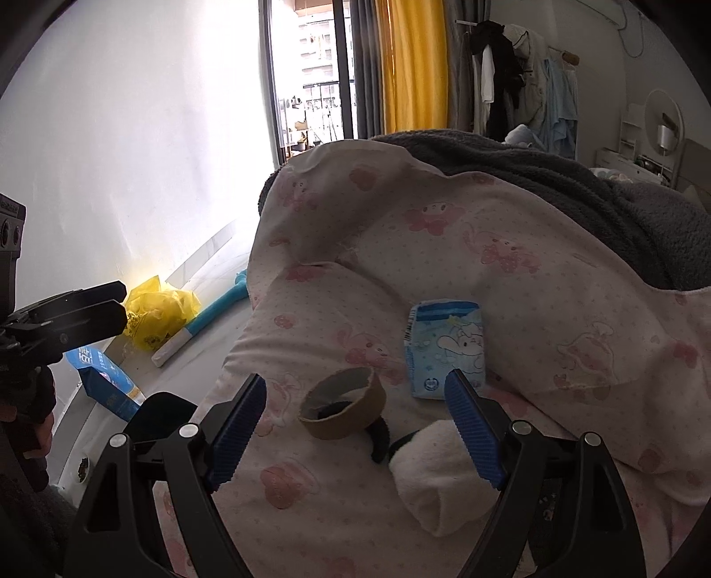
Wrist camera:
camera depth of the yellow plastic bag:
79 cm
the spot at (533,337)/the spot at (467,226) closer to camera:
the spot at (533,337)
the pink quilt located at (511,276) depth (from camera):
19 cm
